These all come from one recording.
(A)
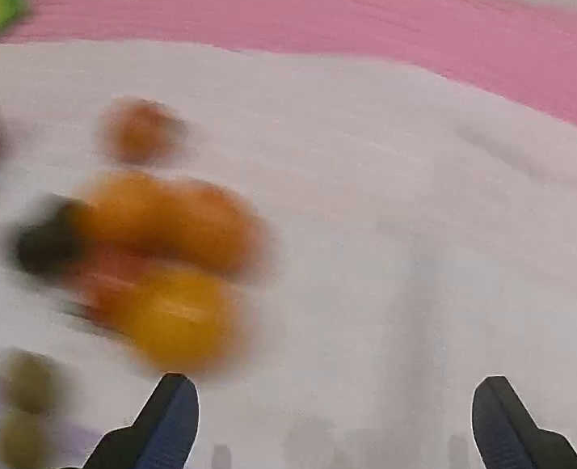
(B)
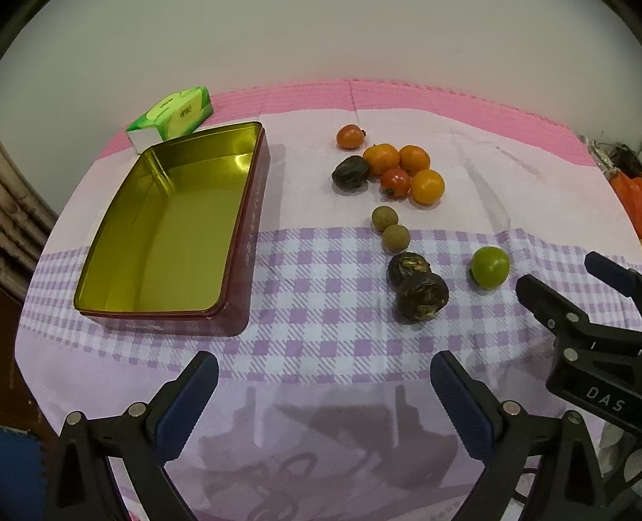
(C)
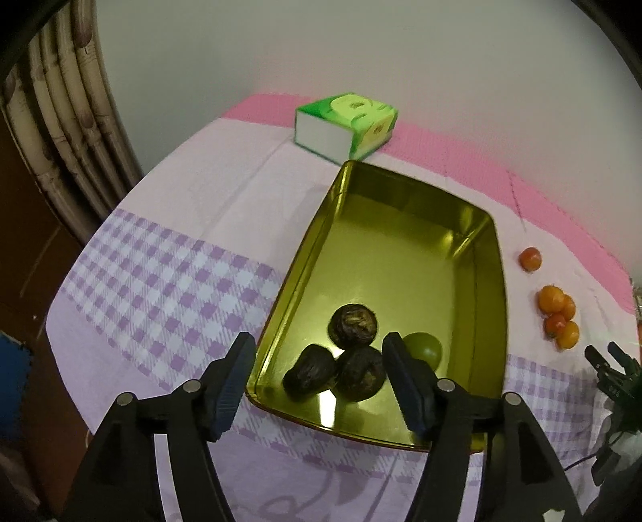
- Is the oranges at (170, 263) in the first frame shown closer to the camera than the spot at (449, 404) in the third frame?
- no
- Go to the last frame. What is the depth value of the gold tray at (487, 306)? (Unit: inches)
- 7.6 inches
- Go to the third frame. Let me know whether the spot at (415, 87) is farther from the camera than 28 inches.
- no
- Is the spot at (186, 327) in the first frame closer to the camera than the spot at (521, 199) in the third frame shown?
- yes
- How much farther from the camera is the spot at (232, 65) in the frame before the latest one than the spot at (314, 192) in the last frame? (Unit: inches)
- 5.1 inches
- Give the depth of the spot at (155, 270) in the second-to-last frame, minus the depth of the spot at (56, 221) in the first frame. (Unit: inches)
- 1.7 inches
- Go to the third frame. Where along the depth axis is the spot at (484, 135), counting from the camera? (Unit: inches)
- 13.6 inches
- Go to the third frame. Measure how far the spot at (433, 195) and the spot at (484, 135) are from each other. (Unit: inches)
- 11.4 inches
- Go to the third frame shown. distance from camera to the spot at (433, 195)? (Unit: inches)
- 9.3 inches
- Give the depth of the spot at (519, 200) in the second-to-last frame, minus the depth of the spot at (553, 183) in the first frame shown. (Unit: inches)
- 1.6 inches
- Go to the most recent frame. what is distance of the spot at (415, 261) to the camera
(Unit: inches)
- 9.3 inches
